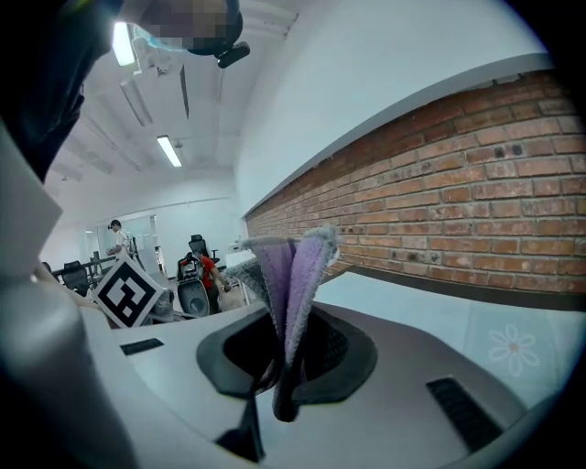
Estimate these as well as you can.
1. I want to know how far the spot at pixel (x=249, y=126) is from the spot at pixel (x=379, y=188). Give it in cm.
About 209.4 cm.
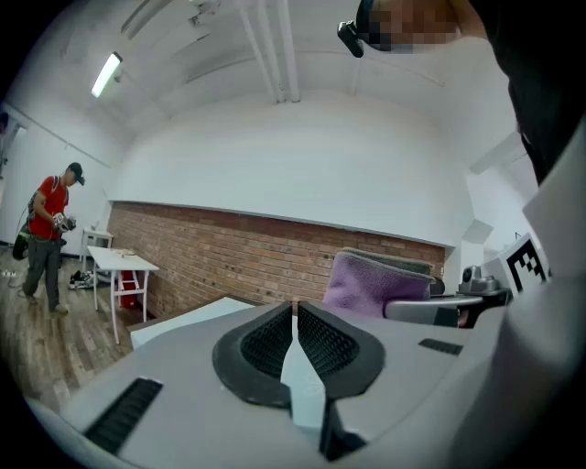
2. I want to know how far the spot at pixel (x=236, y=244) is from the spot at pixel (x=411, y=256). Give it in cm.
About 147.2 cm.
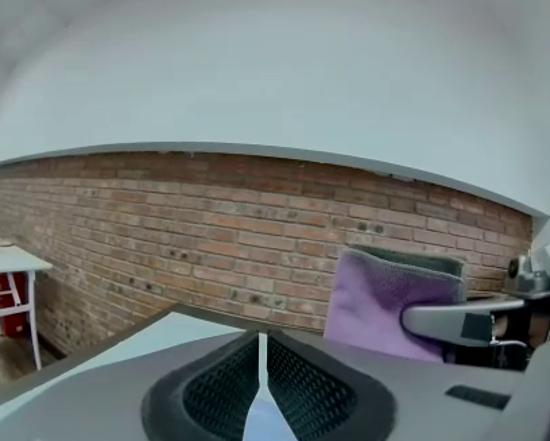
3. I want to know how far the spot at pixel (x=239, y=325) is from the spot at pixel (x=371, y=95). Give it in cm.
About 102.7 cm.
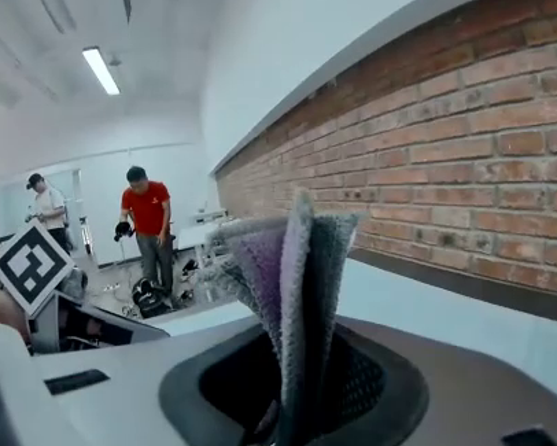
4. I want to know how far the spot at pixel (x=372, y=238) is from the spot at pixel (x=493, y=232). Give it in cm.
About 40.9 cm.
